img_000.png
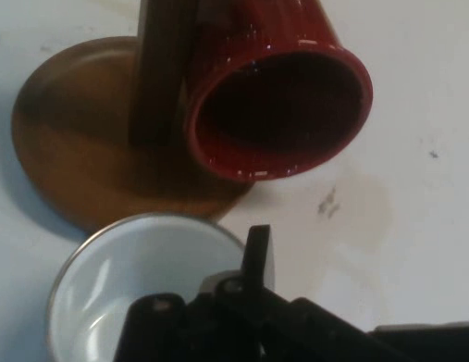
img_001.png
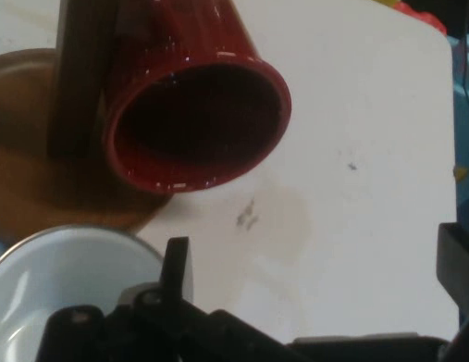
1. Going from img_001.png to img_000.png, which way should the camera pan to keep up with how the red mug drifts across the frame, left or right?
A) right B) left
A
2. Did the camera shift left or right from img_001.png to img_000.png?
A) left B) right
A
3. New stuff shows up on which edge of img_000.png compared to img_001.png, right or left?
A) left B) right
A
